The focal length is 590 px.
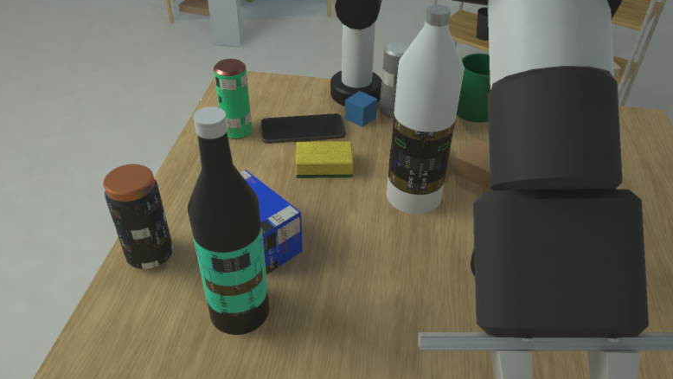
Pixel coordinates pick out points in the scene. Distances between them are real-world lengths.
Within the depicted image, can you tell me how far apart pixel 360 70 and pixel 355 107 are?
0.079 meters

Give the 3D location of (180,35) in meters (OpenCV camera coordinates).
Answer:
(-0.735, -0.723, 2.792)

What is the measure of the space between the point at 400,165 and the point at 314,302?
0.238 m

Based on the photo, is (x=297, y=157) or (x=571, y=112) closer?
(x=571, y=112)

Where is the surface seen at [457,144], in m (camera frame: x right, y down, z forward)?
(0.216, -0.080, 1.042)

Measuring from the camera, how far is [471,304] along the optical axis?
2.534 ft

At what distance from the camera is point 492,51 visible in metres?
0.258

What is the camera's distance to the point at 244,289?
2.235 feet

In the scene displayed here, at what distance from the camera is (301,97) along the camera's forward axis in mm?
1154

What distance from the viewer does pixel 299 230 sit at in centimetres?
81.0

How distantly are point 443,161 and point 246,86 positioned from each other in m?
0.363

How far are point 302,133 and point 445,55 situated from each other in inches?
14.49

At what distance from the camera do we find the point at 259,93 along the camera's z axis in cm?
116.1

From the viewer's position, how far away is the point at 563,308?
0.760ft

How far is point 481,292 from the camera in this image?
24.3 centimetres

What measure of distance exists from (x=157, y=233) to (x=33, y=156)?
155.2 cm

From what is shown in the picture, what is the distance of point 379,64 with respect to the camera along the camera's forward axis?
2.621 m

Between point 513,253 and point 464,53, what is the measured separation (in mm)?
2619

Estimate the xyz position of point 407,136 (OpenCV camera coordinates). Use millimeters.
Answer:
(100, -75, 818)
